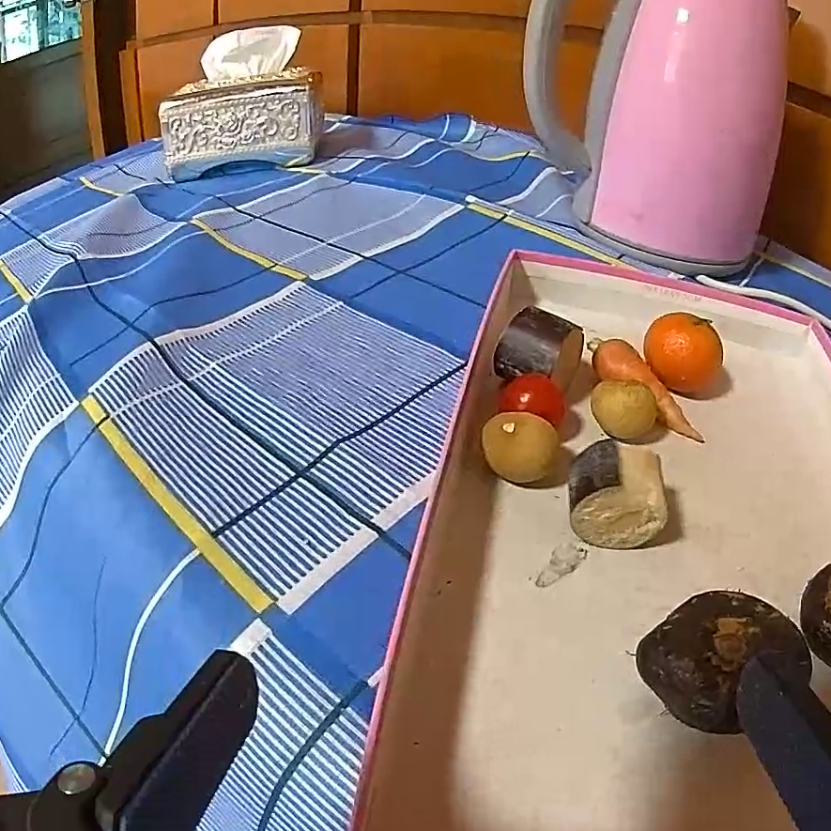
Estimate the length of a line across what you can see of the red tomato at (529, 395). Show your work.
True size ≈ 2.6 cm
Edges: (502, 388), (565, 405)
Size in the image = √((565 - 502)² + (405 - 388)²) = 65 px
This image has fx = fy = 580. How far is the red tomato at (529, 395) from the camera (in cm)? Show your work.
Depth = focal length × true size / size in the image = 580 × 2.6 / 65 = 23.2 cm
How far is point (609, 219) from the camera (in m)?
0.370
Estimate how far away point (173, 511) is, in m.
0.192
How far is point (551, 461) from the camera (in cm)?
20.8
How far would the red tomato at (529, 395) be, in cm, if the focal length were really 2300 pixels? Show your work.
Depth = focal length × true size / size in the image = 2300 × 2.6 / 65 = 92.0 cm
